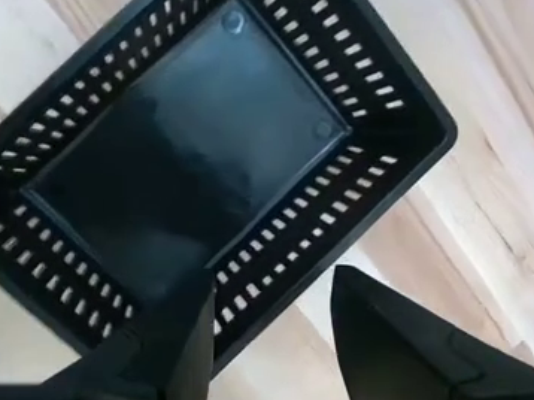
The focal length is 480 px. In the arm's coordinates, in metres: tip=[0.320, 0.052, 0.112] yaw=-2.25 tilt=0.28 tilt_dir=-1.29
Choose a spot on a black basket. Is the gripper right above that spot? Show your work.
Black basket: at (193, 173)
Where the gripper would land: (204, 210)
Offset right in the picture ≈ -0.005 m
Offset up in the picture ≈ 0.018 m
Picture right, in the arm's axes = (cos(yaw), sin(yaw)) = (cos(-2.25), sin(-2.25)) = (-0.628, -0.778)
Picture up, in the arm's axes = (-sin(yaw), cos(yaw)) = (0.778, -0.628)
Move = offset right × picture right + offset up × picture up = -0.005 × (-0.628, -0.778) + 0.018 × (0.778, -0.628) = (0.017, -0.007) m
Goal = tip + move = (0.320, 0.052) + (0.017, -0.007) = (0.337, 0.045) m
Length of the move = √(0.017² + (-0.007)²) = 0.018 m
Lined up (within 0.02 m)? 0.018 < 0.02, so yes
